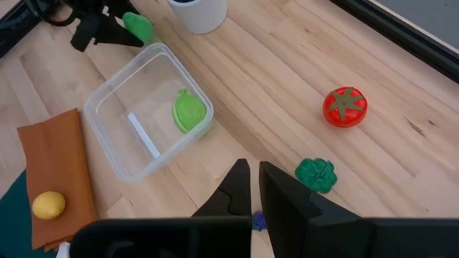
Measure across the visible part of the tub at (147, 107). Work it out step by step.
True size ≈ 17.0 cm
Edge pixels: (101, 147), (192, 77)
Size in pixels = √((192 − 101)² + (147 − 77)²) = 115 px
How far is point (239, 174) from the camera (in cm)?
8.8
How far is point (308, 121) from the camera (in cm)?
34.8
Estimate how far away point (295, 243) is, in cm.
6.2
